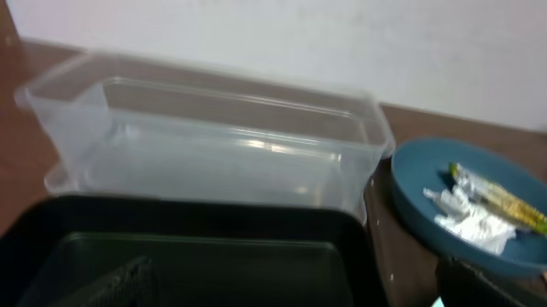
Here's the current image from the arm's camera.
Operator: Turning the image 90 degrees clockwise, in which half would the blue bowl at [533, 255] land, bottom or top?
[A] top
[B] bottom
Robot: [B]
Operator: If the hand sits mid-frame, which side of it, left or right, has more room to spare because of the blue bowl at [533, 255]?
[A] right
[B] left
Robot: [B]
